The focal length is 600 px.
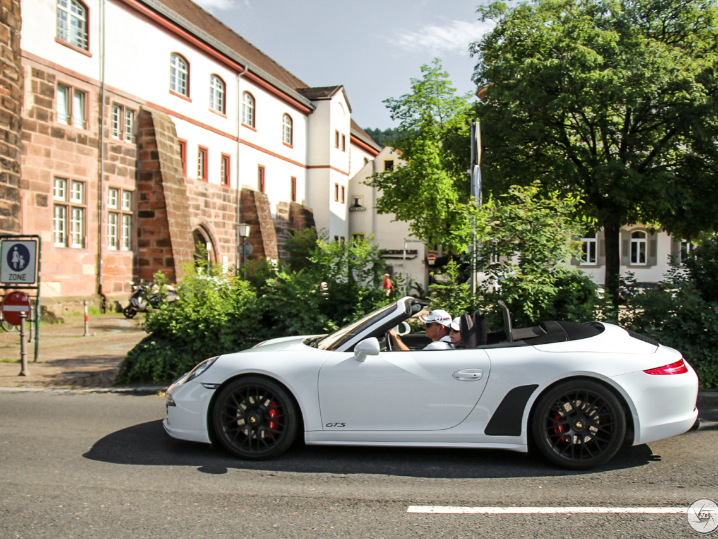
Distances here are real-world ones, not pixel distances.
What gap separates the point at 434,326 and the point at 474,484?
59.7 inches

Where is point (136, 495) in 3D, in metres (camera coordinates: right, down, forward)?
(-1.52, 1.54, 4.16)

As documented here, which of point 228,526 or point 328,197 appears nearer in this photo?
point 228,526

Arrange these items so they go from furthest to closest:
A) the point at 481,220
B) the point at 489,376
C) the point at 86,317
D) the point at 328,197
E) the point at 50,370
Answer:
the point at 328,197 > the point at 86,317 > the point at 50,370 > the point at 481,220 > the point at 489,376

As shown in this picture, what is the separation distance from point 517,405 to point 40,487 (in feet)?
11.5

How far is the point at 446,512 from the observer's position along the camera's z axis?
12.4 feet

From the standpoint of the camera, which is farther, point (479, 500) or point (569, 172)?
point (569, 172)

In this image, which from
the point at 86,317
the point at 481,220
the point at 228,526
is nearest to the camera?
the point at 228,526

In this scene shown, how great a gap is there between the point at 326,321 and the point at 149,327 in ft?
9.05

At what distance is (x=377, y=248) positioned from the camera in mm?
8699

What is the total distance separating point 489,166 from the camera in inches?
774

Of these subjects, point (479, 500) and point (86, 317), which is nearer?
point (479, 500)

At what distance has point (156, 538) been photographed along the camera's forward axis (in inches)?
136

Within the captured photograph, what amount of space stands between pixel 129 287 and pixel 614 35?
18.4 meters

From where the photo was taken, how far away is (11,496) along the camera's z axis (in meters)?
4.16

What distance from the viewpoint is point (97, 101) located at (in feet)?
68.8

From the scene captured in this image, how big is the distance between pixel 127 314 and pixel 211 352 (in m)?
12.6

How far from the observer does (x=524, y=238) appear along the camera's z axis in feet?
25.6

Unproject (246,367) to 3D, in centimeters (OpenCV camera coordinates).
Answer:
(-91, 79, 491)

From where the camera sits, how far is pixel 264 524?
364 cm

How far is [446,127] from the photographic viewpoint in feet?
99.2

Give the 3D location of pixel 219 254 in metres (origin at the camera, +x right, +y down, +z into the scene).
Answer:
(-6.82, -0.71, 29.74)

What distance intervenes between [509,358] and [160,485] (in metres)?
2.75
